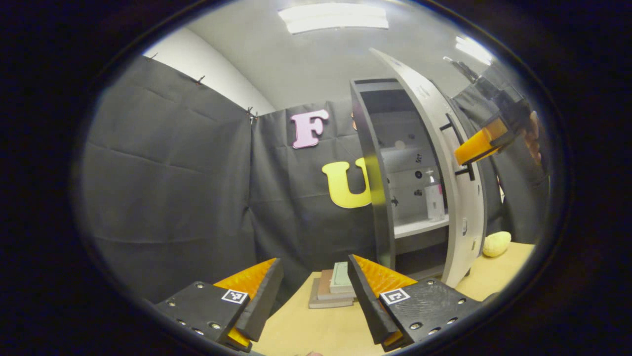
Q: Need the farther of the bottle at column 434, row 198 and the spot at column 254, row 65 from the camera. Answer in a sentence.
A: Comparing the bottle at column 434, row 198 with the spot at column 254, row 65, the object at greater depth is the spot at column 254, row 65.
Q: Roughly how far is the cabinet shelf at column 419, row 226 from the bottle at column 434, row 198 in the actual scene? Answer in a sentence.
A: The straight-line distance between the cabinet shelf at column 419, row 226 and the bottle at column 434, row 198 is 123 mm.
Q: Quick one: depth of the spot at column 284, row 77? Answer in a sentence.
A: From the viewpoint of this photo, the spot at column 284, row 77 is 2026 mm away.
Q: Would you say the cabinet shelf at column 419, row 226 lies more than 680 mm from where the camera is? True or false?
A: false
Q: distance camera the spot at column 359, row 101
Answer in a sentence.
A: By my estimate, the spot at column 359, row 101 is 498 mm from the camera.
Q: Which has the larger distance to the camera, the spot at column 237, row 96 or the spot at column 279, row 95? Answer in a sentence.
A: Given the spot at column 237, row 96 and the spot at column 279, row 95, the farther one from the lens is the spot at column 279, row 95.
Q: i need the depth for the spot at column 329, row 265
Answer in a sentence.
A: The distance from the camera to the spot at column 329, row 265 is 883 mm.
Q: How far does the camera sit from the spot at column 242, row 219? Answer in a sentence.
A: The range from the camera to the spot at column 242, row 219 is 941 mm.
